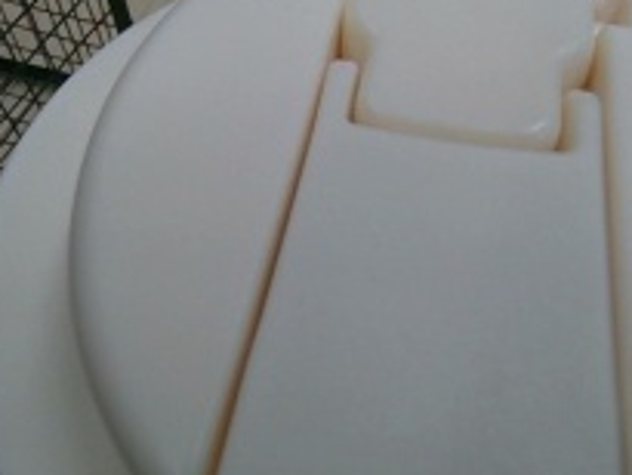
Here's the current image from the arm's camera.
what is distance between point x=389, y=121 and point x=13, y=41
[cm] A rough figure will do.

I get 31cm.

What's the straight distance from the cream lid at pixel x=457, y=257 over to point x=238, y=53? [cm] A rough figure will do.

It comes to 3cm.

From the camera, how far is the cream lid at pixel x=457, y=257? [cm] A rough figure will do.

That's 5cm.

